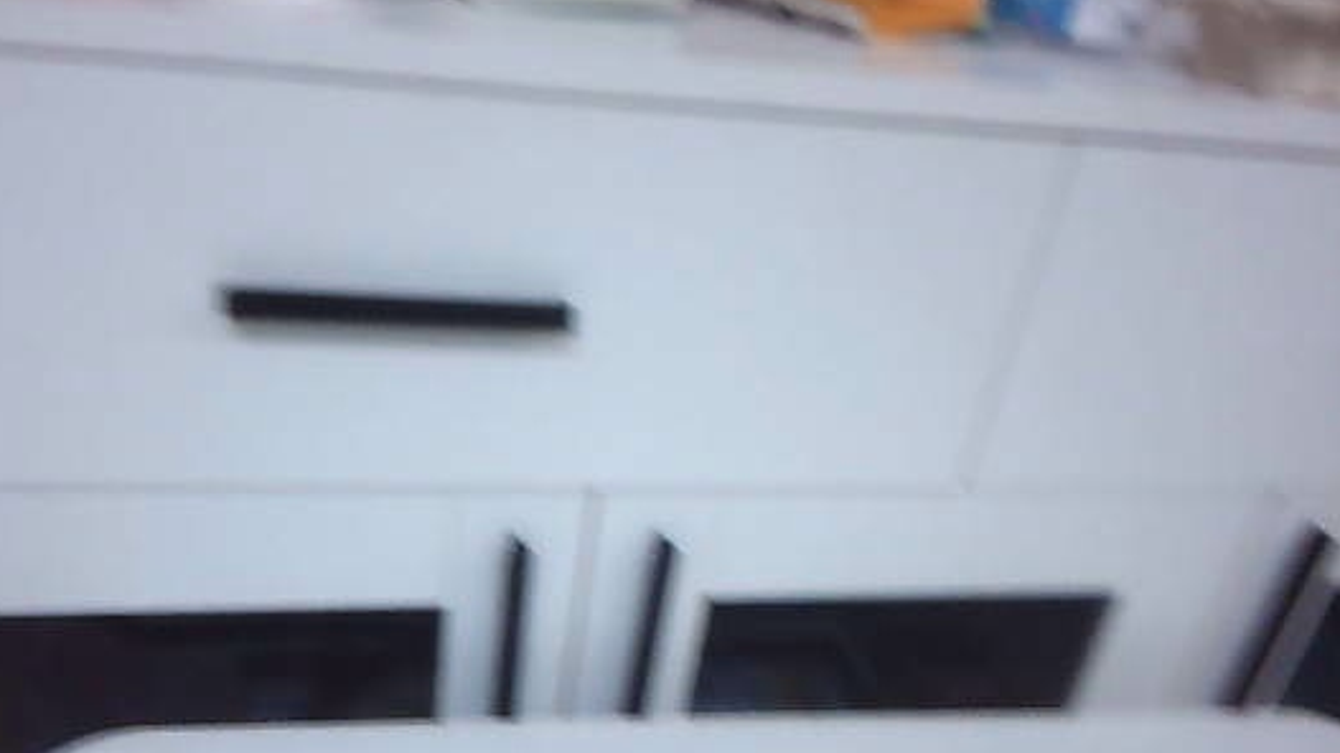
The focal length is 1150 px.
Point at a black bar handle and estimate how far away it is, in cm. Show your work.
Pixel: (245, 301)
Edge pixels: (221, 303), (572, 317)
Apparent size = √((572 − 221)² + (317 − 303)²) = 351 px
Physical size ≈ 14.7 cm
Distance from the camera = focal length × physical size ÷ apparent size = 1150 × 14.7 ÷ 351 = 48.2 cm
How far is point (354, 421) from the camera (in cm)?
53.1
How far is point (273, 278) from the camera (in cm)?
49.0
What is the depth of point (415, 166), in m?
0.48
